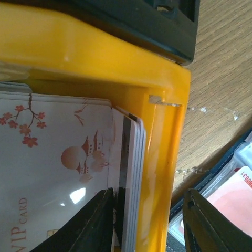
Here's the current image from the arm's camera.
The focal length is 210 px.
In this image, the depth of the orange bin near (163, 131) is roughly 8.5 centimetres.
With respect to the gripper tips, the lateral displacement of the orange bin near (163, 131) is 0.6 centimetres right.
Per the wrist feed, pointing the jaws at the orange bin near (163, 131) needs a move up.
